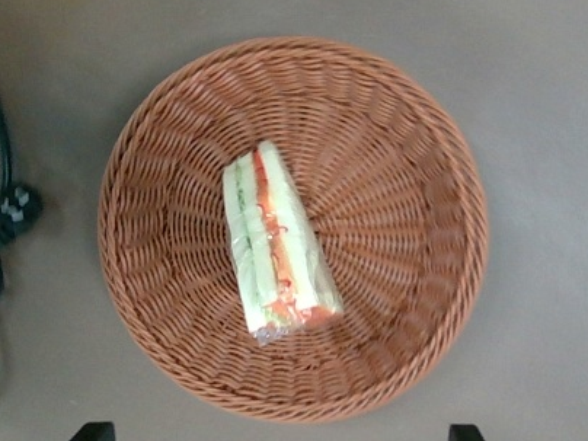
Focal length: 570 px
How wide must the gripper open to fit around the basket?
29.3 cm.
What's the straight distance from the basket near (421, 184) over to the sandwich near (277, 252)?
14.3 cm.
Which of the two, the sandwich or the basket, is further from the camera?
The basket.
